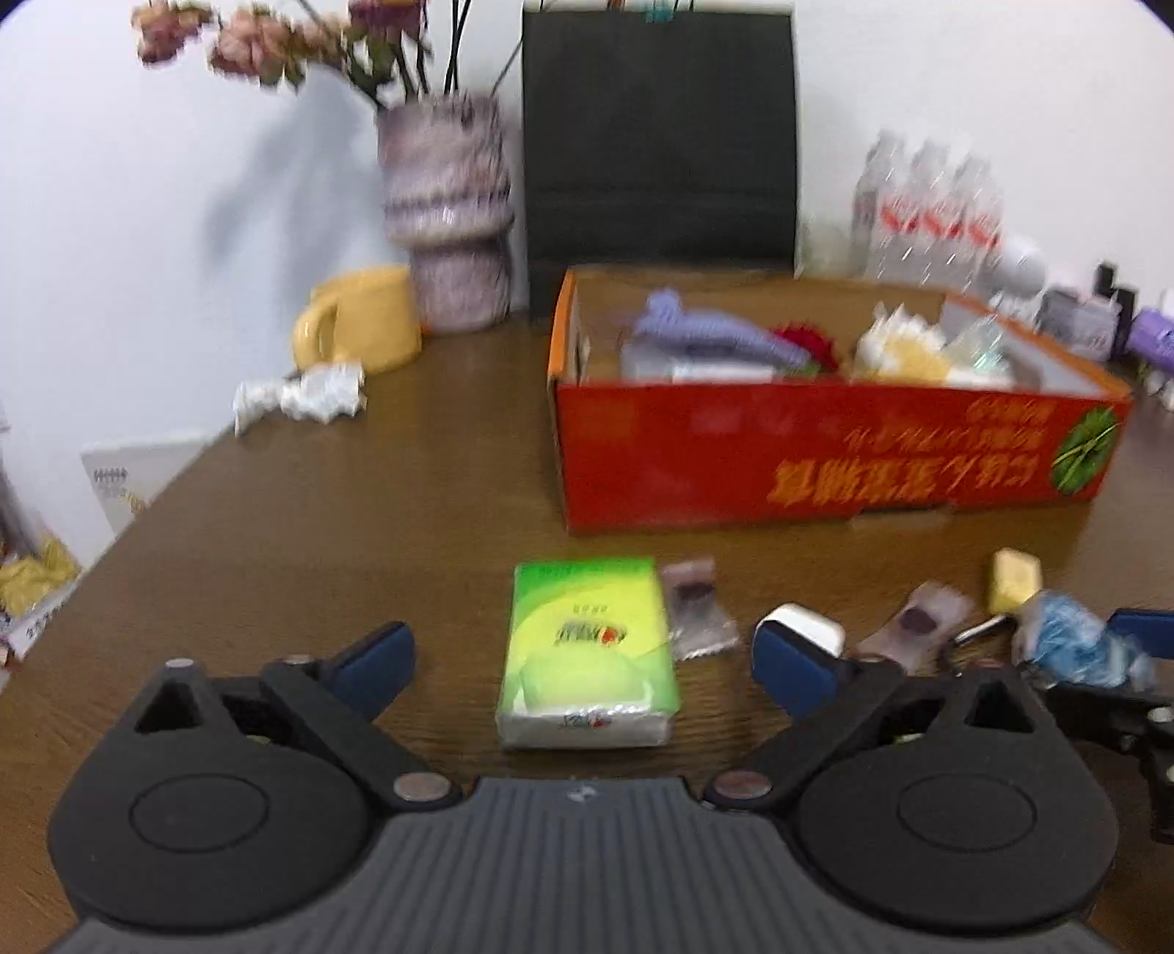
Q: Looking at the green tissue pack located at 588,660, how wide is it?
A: about 4.8cm
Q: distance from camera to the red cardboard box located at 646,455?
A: about 21.1cm
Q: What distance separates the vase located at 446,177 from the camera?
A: about 42.7cm
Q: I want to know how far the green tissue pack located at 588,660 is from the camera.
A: about 15.3cm
